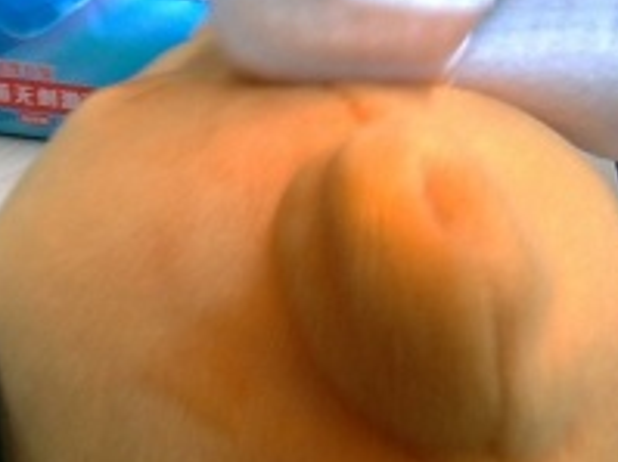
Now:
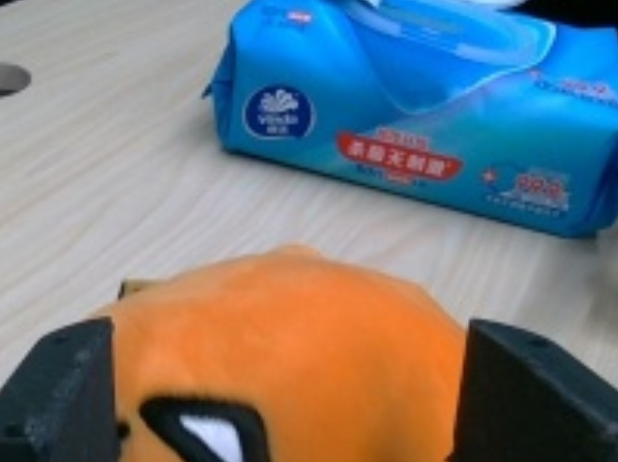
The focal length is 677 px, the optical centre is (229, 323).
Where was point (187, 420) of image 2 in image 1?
moved
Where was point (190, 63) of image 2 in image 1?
out of view
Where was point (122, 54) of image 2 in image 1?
out of view
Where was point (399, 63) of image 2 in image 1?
out of view
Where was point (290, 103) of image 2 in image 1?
out of view
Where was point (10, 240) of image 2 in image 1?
out of view
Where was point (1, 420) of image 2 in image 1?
on the gripper
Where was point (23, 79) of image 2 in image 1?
out of view
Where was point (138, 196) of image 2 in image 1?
out of view
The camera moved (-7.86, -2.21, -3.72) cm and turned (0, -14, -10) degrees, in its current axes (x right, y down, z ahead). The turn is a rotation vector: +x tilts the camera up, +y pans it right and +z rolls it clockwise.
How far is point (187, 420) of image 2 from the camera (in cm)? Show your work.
Match in image 1: it moved, so can't triangulate
Depth by eye ≈ 10.1 cm
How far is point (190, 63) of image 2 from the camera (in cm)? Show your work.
Match in image 1: out of view, so can't triangulate
Depth by eye ≈ 44.1 cm
